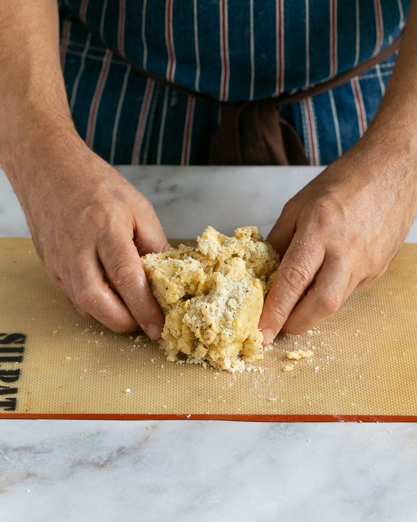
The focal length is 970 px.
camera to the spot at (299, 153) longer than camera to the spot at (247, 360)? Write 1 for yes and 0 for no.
1

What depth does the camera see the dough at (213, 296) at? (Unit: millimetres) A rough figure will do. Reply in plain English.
848mm or so.

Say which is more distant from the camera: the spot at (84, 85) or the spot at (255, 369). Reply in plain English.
The spot at (84, 85) is further.

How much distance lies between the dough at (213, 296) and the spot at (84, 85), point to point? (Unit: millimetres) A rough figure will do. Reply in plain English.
Around 404mm, point to point.

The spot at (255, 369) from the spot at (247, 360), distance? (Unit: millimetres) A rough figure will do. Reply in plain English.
Best guess: 12mm.

